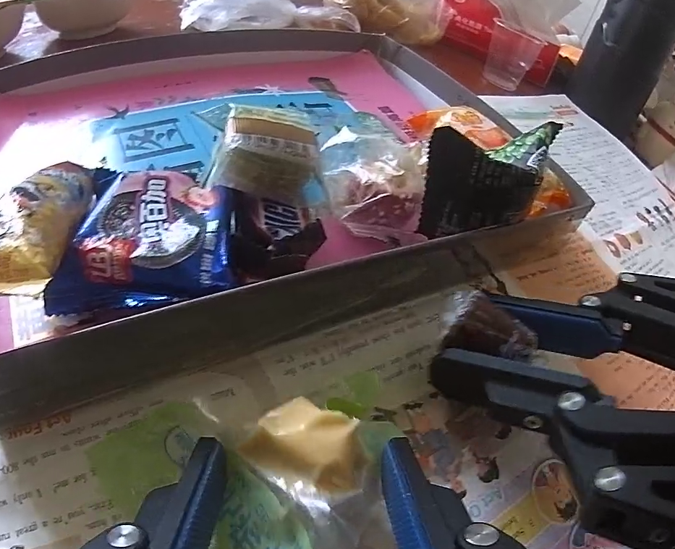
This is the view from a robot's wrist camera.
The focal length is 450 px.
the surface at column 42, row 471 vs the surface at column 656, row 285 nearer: surface at column 42, row 471
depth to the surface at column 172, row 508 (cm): 7.8
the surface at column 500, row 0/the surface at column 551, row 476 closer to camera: surface at column 551, row 476
